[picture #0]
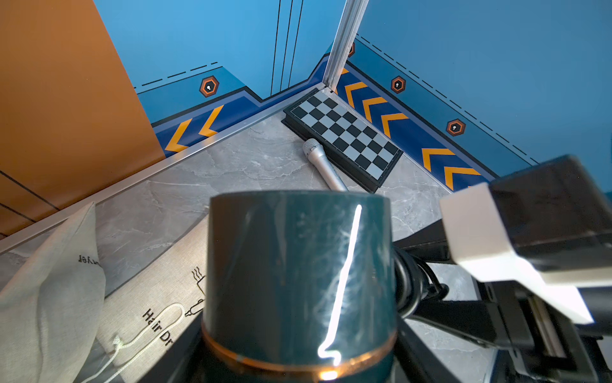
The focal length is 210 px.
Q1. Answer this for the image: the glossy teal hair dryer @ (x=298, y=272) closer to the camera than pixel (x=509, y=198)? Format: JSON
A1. {"result": true}

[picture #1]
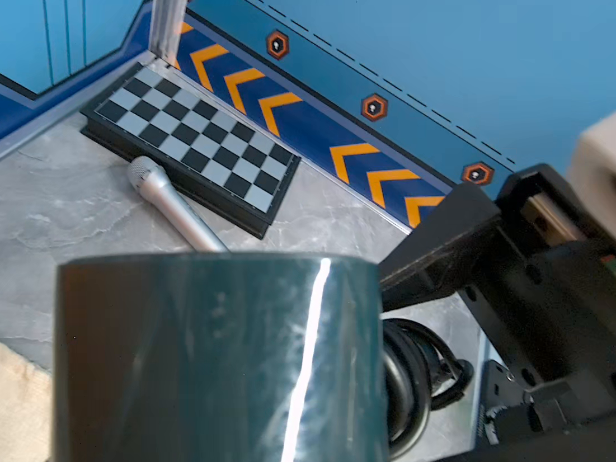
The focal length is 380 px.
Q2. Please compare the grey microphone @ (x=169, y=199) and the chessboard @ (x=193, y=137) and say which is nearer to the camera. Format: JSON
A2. {"result": "grey microphone"}

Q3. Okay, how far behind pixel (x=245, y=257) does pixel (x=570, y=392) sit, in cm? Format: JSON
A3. {"result_cm": 10.7}

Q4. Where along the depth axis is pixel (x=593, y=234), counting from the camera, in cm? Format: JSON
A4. {"result_cm": 16.7}

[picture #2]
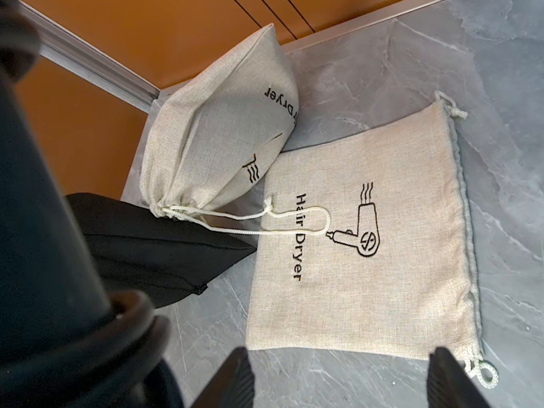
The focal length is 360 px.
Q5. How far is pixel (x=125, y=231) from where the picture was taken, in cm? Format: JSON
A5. {"result_cm": 38.9}

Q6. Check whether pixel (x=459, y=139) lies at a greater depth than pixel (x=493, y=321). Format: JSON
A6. {"result": true}

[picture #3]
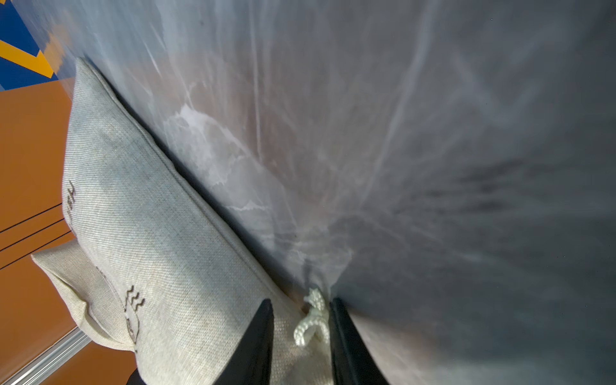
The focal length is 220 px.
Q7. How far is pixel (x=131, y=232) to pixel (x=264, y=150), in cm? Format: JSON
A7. {"result_cm": 10.1}

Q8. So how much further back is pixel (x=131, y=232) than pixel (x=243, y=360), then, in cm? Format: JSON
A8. {"result_cm": 5.7}

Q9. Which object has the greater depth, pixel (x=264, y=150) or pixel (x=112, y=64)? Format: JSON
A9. {"result": "pixel (x=112, y=64)"}

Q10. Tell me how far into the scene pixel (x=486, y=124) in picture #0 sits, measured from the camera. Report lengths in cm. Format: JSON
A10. {"result_cm": 54.3}

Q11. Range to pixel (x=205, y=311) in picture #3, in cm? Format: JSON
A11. {"result_cm": 10.4}

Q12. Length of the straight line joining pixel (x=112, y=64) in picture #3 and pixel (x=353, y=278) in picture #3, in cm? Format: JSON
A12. {"result_cm": 16.9}

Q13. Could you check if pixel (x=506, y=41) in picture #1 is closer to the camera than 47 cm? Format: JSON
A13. {"result": false}

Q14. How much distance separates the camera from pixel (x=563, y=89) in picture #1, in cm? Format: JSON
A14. {"result_cm": 60.9}

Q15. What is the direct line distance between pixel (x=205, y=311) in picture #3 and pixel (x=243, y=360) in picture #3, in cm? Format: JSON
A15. {"result_cm": 5.1}

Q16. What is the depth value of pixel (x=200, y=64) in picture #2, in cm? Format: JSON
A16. {"result_cm": 68.0}

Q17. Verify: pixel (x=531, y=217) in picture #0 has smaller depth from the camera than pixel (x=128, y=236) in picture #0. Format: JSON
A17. {"result": true}

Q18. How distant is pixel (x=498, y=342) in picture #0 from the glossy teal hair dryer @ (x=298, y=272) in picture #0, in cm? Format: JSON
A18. {"result_cm": 14.7}

